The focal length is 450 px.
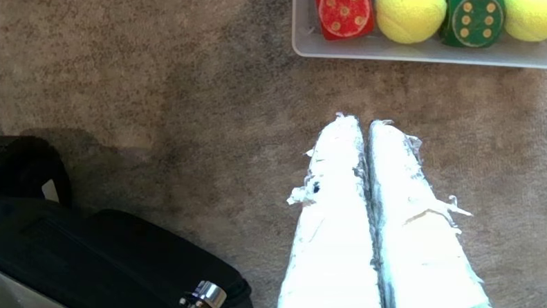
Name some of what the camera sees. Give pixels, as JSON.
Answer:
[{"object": "clear box", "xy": [435, 57]}]

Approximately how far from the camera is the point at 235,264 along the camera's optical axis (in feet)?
1.859

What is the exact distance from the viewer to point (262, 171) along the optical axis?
1.698ft

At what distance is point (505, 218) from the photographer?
502 millimetres

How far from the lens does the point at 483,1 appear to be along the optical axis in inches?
14.82

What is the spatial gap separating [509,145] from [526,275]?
0.180 meters

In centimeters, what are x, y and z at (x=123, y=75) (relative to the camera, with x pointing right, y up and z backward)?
(-15.9, 8.3, -50.0)

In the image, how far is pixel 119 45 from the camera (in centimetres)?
48.9

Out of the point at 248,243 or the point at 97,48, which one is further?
the point at 248,243

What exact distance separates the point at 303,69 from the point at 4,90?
1.076 ft

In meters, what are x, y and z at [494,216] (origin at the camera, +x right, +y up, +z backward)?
(0.262, -0.076, -0.503)

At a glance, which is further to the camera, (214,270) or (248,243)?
(248,243)

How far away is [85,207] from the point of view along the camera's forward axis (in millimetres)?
562

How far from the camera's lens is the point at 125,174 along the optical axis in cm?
54.1

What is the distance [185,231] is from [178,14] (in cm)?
25.3

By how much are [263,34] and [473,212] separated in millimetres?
314

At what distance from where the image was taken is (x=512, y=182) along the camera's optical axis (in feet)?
1.594

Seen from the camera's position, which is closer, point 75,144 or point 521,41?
point 521,41
